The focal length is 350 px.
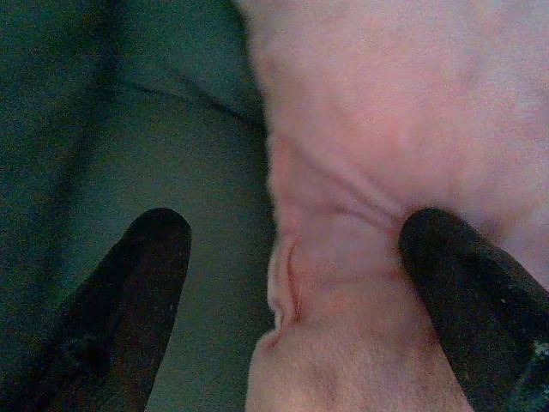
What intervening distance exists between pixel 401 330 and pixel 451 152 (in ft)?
0.173

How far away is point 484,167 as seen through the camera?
0.096 m

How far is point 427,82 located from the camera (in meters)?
0.096

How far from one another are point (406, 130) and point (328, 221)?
1.46 inches

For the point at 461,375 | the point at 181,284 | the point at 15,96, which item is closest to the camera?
the point at 461,375

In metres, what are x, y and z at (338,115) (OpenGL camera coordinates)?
(0.019, 0.029, -0.111)

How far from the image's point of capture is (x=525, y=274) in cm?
6.6

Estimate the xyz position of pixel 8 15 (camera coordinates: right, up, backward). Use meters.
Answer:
(-0.094, 0.066, -0.119)

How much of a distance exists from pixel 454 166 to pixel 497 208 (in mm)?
16

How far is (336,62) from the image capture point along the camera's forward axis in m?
0.100

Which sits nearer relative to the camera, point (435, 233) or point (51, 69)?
point (435, 233)

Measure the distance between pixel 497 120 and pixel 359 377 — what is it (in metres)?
0.077

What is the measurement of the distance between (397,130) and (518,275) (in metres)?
0.054

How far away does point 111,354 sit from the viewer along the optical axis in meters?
0.057

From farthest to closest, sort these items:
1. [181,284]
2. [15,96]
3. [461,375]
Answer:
[15,96]
[181,284]
[461,375]

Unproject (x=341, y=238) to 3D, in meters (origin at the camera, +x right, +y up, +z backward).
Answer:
(0.020, -0.010, -0.110)

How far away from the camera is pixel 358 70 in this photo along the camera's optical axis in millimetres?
99

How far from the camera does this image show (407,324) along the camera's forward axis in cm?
9.4

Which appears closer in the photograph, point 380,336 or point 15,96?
point 380,336

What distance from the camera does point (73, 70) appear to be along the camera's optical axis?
0.151 metres

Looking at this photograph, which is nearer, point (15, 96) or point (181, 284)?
point (181, 284)

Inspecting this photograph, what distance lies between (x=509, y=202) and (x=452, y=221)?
20 millimetres

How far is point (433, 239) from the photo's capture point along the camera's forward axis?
0.291 ft
